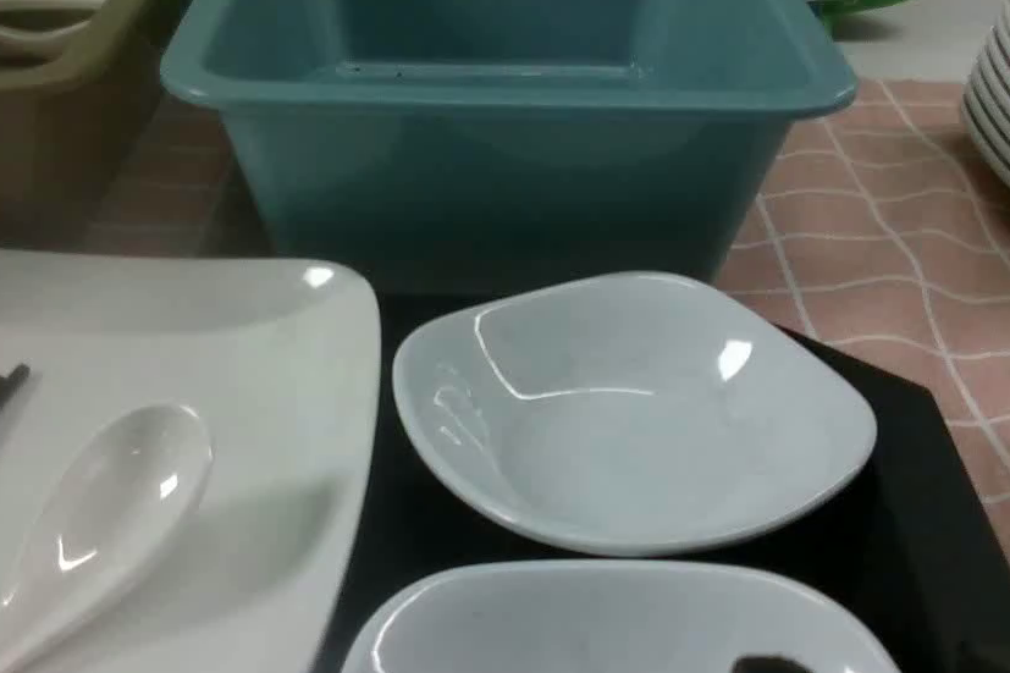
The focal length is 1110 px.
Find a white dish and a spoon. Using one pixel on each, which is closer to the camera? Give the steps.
White dish: at (624, 415), depth ≈ 37.6 cm
Spoon: at (125, 497), depth ≈ 30.3 cm
Compare the depths: 30.3 < 37.6
Answer: spoon
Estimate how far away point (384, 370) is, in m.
0.39
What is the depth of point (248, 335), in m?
0.40
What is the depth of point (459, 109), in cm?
35.9
